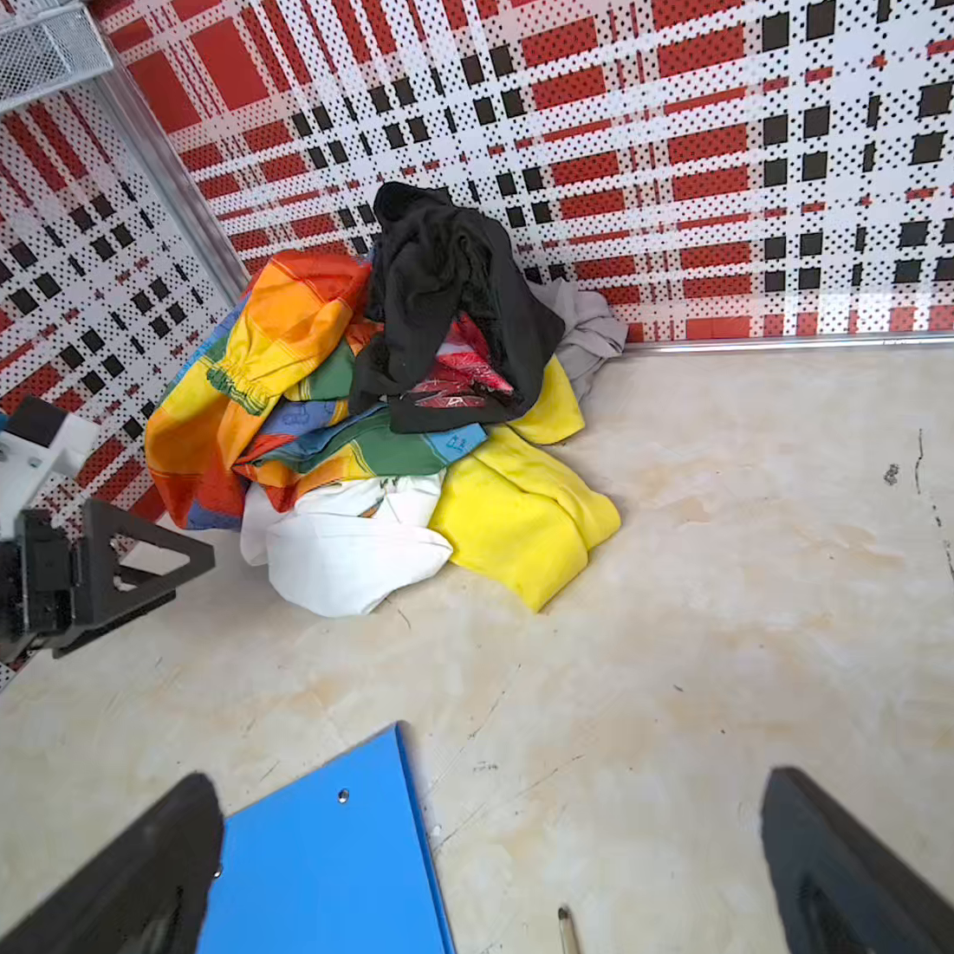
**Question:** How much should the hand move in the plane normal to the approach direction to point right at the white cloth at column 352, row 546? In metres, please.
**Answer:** 0.115 m left, 0.178 m down

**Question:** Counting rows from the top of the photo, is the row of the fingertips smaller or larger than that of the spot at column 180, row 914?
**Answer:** smaller

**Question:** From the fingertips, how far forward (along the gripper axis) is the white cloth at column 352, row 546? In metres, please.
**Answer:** 0.348 m

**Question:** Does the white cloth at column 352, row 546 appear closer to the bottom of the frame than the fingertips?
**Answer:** no

